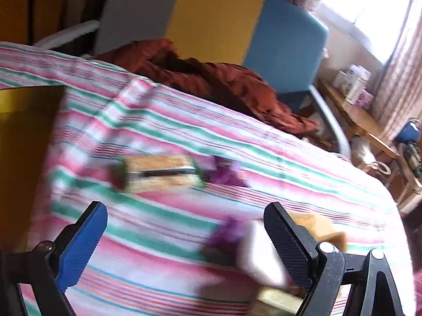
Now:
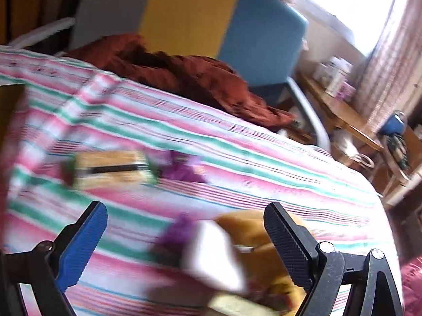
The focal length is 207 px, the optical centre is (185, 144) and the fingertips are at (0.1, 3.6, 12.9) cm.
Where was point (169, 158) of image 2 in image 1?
[213, 163]
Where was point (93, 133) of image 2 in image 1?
[137, 137]
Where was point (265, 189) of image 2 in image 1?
[296, 193]
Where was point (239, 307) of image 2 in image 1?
[282, 299]
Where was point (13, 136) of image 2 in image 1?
[53, 137]
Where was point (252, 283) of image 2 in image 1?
[289, 279]
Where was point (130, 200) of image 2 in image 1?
[180, 203]
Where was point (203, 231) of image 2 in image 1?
[254, 230]
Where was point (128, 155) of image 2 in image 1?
[176, 159]
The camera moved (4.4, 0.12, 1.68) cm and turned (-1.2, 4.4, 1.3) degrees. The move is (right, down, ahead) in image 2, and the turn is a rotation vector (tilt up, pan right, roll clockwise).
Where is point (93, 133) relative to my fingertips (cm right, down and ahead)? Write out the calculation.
Same point in image 1: (137, 137)
Lens distortion: too large to triangulate
Depth ≈ 30.7 cm
Right of the camera ≈ -14.6 cm
Down from the camera ≈ -1.9 cm
From the fingertips = (right, down, depth) - fingertips = (-14.6, -1.9, 30.7) - (0.1, 3.6, 12.9) = (-14.7, -5.5, 17.8) cm
Would the fingertips close on that exact spot? no
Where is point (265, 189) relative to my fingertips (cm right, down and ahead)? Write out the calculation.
Same point in image 1: (296, 193)
Lens distortion: too large to triangulate
Depth ≈ 34.1 cm
Right of the camera ≈ 14.1 cm
Down from the camera ≈ 7.8 cm
From the fingertips = (right, down, depth) - fingertips = (14.1, 7.8, 34.1) - (0.1, 3.6, 12.9) = (14.0, 4.2, 21.2) cm
Would the fingertips close on that exact spot? no
